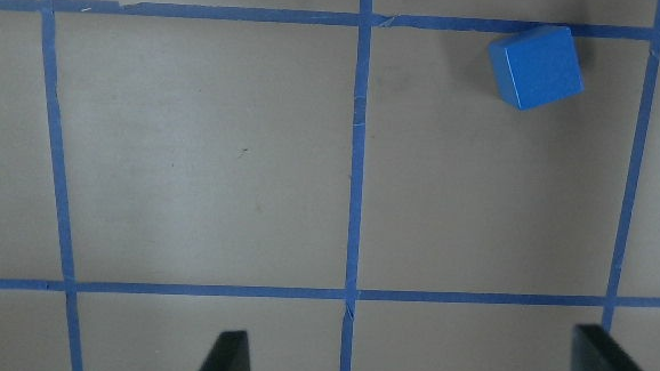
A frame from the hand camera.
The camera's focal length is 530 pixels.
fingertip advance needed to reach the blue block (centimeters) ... 23
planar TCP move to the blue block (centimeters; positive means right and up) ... +11, +9
